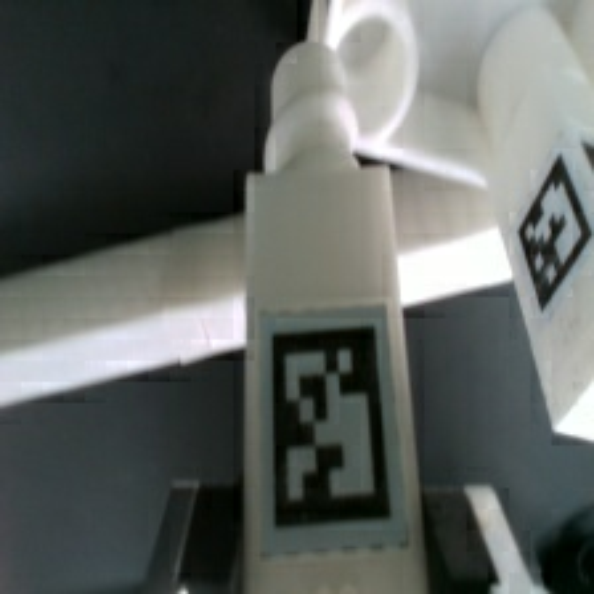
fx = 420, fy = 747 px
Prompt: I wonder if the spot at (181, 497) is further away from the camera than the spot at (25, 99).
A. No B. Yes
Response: A. No

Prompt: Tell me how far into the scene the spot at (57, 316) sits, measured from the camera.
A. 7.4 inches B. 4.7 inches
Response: A. 7.4 inches

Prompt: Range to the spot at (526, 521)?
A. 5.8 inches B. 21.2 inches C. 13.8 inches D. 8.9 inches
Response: C. 13.8 inches

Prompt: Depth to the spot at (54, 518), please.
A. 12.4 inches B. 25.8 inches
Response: A. 12.4 inches

